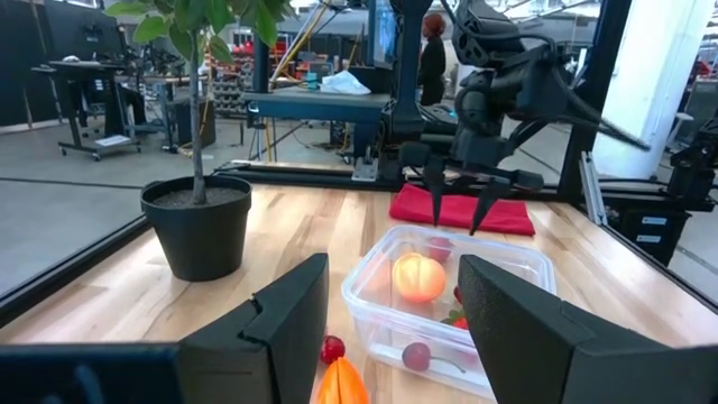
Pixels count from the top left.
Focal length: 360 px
How much farther off is point [91, 90] than point [190, 268]?
A. 0.64 meters
B. 1.84 meters
C. 1.09 meters
D. 3.12 meters
D
Point [351, 90] — depth?
A. 1.18 meters
B. 0.79 meters
A
What's the distance from my viewpoint to point [38, 64]?
A. 1.01 meters
B. 1.91 meters
C. 3.60 meters
D. 0.54 meters
C
How long would a straight line from point [91, 90] to point [351, 90] be?
A. 3.61 meters
B. 6.48 meters
C. 11.61 meters
A
What's the distance to point [66, 180] from the camera position?
A. 5.55 meters
B. 2.90 meters
B
